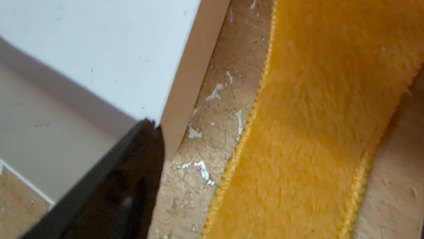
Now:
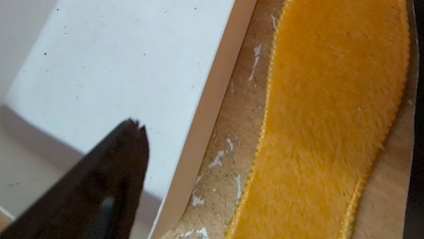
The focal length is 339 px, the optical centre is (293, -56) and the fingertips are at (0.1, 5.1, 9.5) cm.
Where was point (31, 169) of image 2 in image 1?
[16, 93]
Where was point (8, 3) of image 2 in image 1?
out of view
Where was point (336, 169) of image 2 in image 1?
[353, 114]
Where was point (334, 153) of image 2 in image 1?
[351, 97]
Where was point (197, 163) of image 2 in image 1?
[192, 95]
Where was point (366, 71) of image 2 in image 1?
[394, 5]
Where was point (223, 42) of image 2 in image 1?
out of view
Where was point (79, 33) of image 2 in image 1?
out of view
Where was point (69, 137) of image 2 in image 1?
[53, 61]
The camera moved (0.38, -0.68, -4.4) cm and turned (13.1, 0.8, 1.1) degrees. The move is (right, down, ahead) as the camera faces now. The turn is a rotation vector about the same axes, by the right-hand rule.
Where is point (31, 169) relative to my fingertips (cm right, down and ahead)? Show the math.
Match in image 1: (16, 93)
Lens distortion: small
Without the rotation = (16, 93) rotated by (-13.1, -0.8, -1.1) degrees = (-30, 207)
Parallax in x = -30 - 31 = -61 px
Pixels from centre = -30 - 293 = -323 px
Depth = (focal length × move right - pixels from centre × move ahead) / parallax = (339 × 0.38 - (-323) × (-4.4)) / (-61) = (128.82 - 1421.2) / (-61) = -1292.38 / (-61) = 21.2 cm
Right of the camera ≈ -16.5 cm
Down from the camera ≈ 13.3 cm
From the fingertips = (right, down, depth) - fingertips = (-16.5, 13.3, 21.2) - (0.1, 5.1, 9.5) = (-16.6, 8.2, 11.7) cm
Is that point where the fingertips would close? no
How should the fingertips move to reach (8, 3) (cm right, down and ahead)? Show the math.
Match in image 1: out of view, so can't triangulate
Depth by eye ≈ 24.4 cm
Right of the camera ≈ -20.6 cm
Down from the camera ≈ 4.0 cm
From the fingertips = (right, down, depth) - fingertips = (-20.6, 4.0, 24.4) - (0.1, 5.1, 9.5) = (-20.7, -1.1, 14.9) cm
Is that point where the fingertips would close? no
